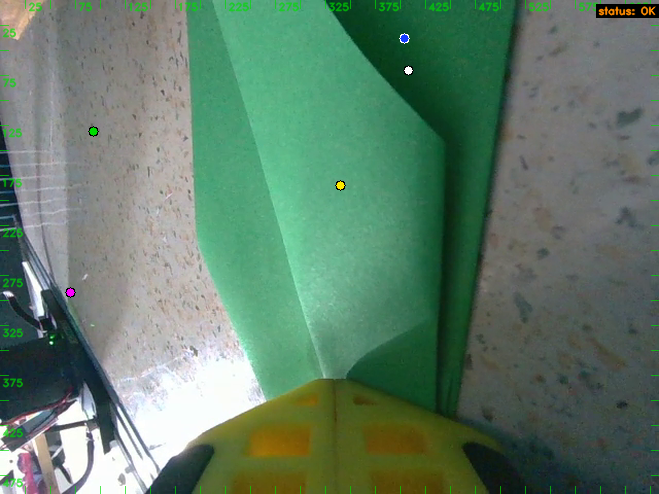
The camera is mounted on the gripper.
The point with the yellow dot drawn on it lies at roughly 79 mm from the camera.
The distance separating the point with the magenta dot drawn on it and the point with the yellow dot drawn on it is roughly 365 mm.
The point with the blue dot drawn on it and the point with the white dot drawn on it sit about 5 mm from each other.
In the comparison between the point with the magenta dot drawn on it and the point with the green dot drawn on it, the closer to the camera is the point with the green dot drawn on it.
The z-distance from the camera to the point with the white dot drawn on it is 65 mm.
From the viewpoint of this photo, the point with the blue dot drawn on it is 64 mm away.
